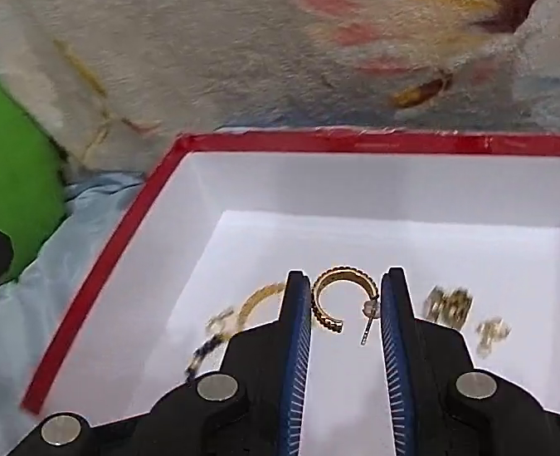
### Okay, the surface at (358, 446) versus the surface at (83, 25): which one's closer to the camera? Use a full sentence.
Of the surface at (358, 446) and the surface at (83, 25), the camera is closer to the surface at (358, 446).

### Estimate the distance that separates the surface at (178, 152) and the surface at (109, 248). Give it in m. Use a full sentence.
The surface at (178, 152) and the surface at (109, 248) sit about 0.101 m from each other.

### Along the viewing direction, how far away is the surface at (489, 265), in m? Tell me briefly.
The surface at (489, 265) sits 0.339 m from the camera.

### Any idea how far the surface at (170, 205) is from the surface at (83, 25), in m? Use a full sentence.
The surface at (170, 205) and the surface at (83, 25) are 0.166 m apart.

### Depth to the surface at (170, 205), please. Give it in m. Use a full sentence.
Relative to the camera, the surface at (170, 205) sits at a depth of 0.402 m.

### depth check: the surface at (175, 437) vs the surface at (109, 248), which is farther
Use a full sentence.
Between the surface at (175, 437) and the surface at (109, 248), the one lying at greater depth is the surface at (109, 248).

